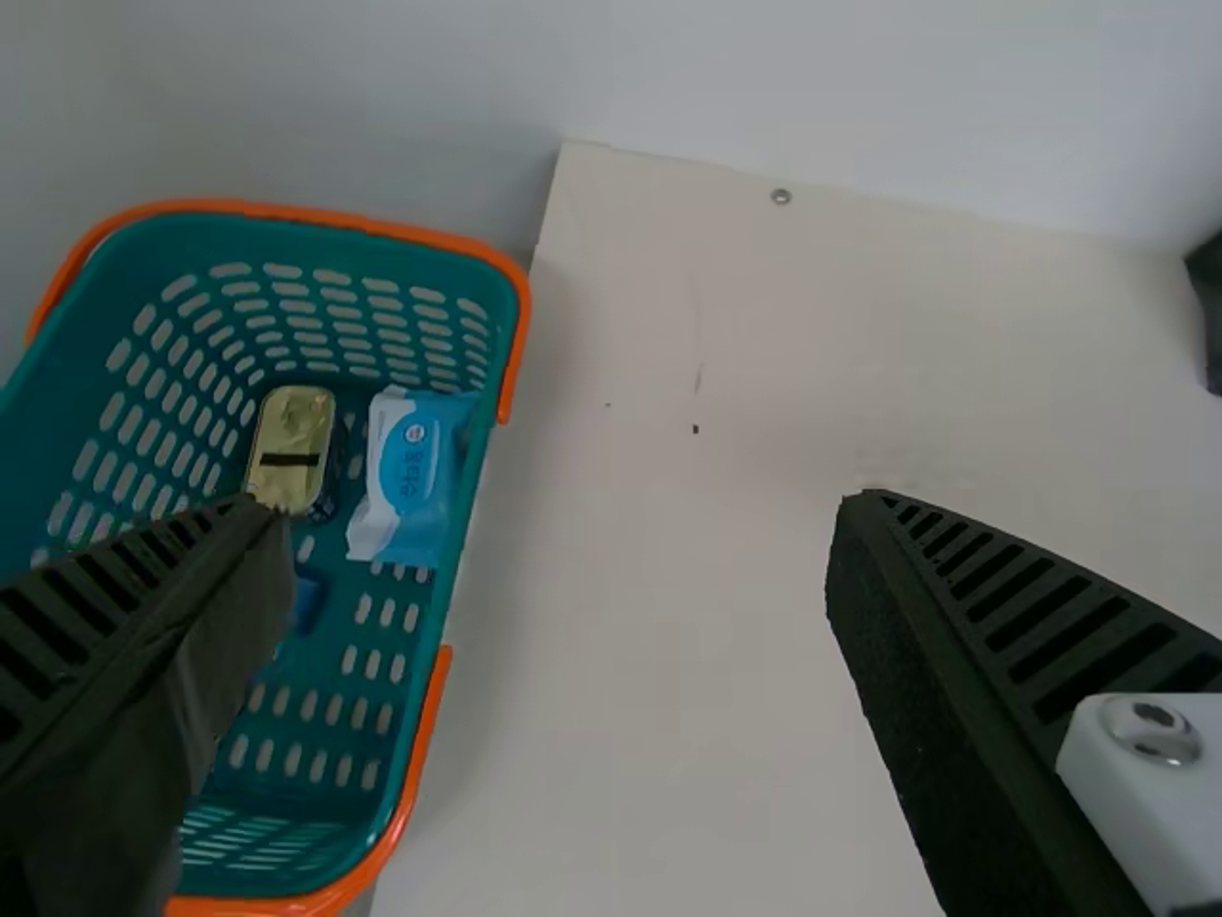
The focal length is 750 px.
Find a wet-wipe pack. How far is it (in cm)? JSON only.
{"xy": [401, 520], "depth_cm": 53.6}
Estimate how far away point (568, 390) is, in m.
0.488
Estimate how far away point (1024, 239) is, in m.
0.566
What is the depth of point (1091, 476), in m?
0.486
